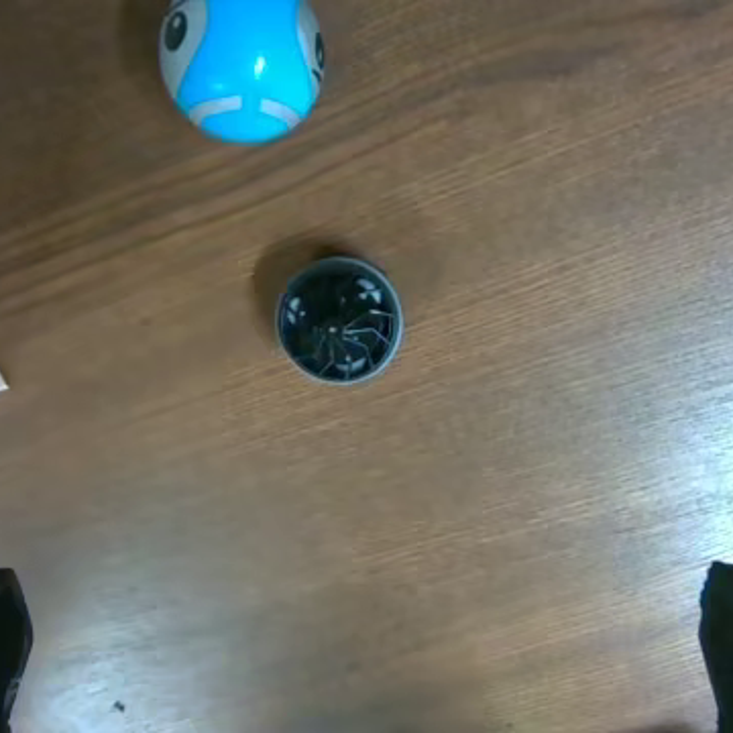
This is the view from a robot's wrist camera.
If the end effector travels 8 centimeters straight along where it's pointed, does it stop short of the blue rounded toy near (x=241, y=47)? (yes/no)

Yes.

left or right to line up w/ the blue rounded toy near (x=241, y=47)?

Left.

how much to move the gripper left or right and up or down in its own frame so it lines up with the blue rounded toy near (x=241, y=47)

Left 3.6 centimeters and up 7.6 centimeters.

